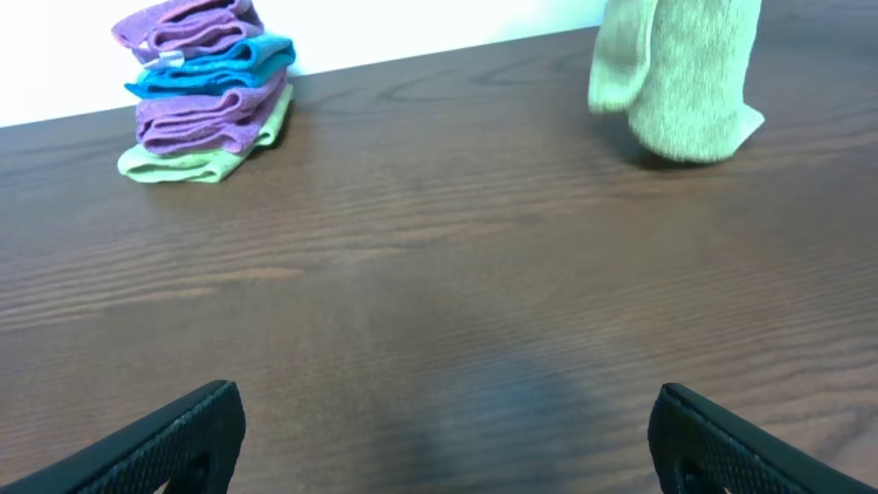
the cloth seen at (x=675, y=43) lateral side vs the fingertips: Right.
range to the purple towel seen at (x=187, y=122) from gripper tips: 40.8 centimetres.
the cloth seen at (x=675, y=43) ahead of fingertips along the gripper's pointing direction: 27.0 centimetres.
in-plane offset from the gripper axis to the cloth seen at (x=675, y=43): 16.3 centimetres right, 6.5 centimetres up.
